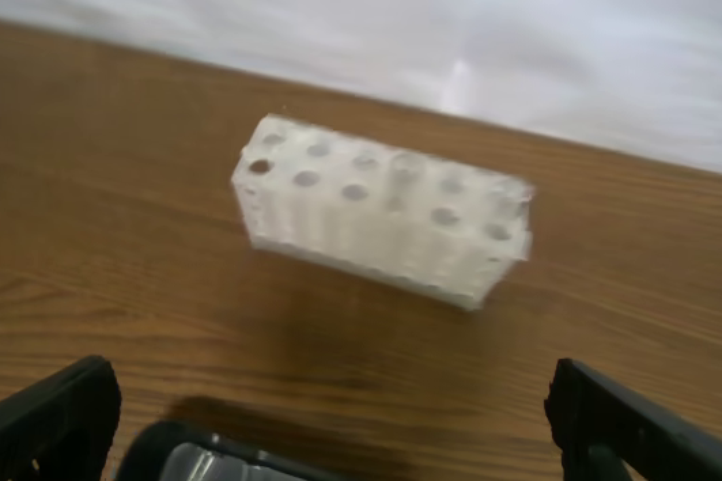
Right or left: which way to slide the gripper toward the rack near (381, 204)?
Answer: Right
How far should the end effector advance along its axis to be level with the rack near (381, 204)? No need to be exact.
Answer: 7 in
